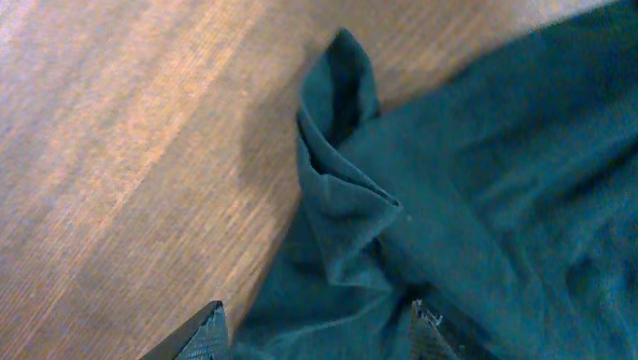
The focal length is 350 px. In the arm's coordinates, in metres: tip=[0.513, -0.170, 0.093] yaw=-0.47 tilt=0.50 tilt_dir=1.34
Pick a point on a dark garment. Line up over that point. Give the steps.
Dark garment: at (481, 210)
Where the gripper would land: (337, 270)
Gap right in the picture ~ 0.071 m
Gap up in the picture ~ 0.030 m
Picture right, in the arm's axes = (cos(yaw), sin(yaw)) = (cos(-0.47), sin(-0.47)) = (0.892, -0.453)
Picture up, in the arm's axes = (-sin(yaw), cos(yaw)) = (0.453, 0.892)
Move = gap right * picture right + gap up * picture up = 0.071 * (0.892, -0.453) + 0.030 * (0.453, 0.892) = (0.077, -0.005) m
Goal = tip + move = (0.513, -0.170) + (0.077, -0.005) = (0.590, -0.175) m
Length of the move = sqrt(0.077**2 + (-0.005)**2) = 0.077 m
Lined up before moving (within 0.02 m)? 0.077 >= 0.02, so no
